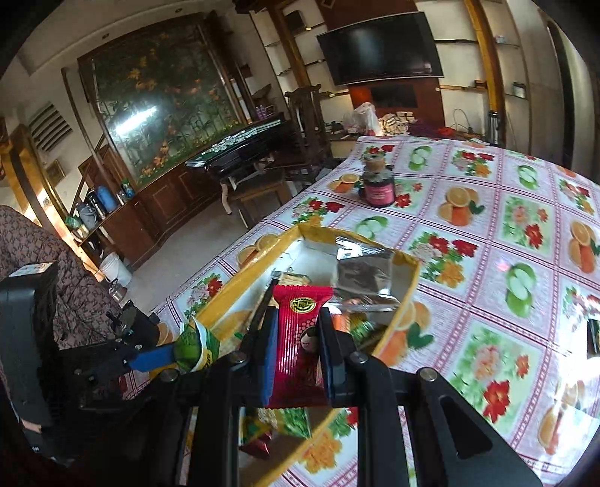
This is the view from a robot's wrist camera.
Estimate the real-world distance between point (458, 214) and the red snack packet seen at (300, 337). 12.9in
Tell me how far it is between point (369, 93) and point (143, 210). 112.8in
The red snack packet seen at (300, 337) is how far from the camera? 4.2in
